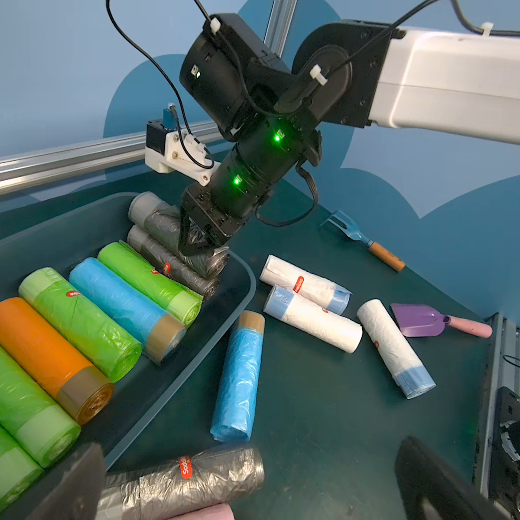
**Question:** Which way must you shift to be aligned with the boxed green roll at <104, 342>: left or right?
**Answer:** left

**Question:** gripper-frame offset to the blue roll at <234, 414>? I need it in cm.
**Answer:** left 1.3 centimetres, down 16.5 centimetres and forward 14.9 centimetres

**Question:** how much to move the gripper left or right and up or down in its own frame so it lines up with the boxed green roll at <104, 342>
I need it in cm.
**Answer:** left 14.5 centimetres and down 9.7 centimetres

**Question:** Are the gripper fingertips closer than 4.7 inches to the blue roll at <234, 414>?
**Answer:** no

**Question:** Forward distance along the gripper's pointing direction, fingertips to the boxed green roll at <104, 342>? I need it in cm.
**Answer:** 17.5 centimetres

